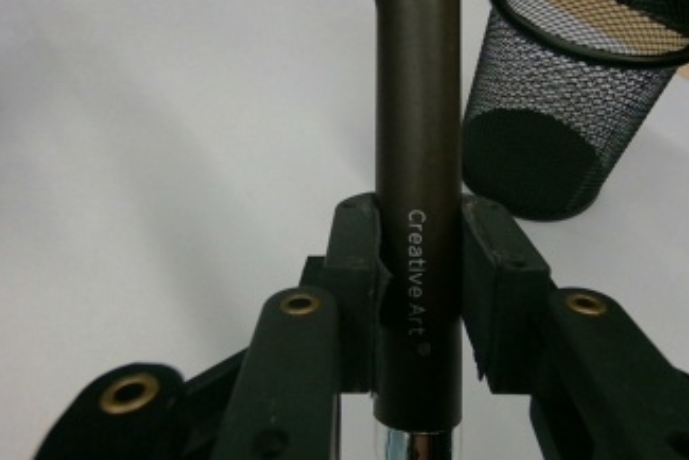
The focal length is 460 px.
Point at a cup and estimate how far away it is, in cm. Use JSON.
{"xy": [584, 87], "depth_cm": 17.5}
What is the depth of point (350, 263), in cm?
7.2
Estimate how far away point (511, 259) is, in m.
0.073
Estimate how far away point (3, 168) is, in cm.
23.9
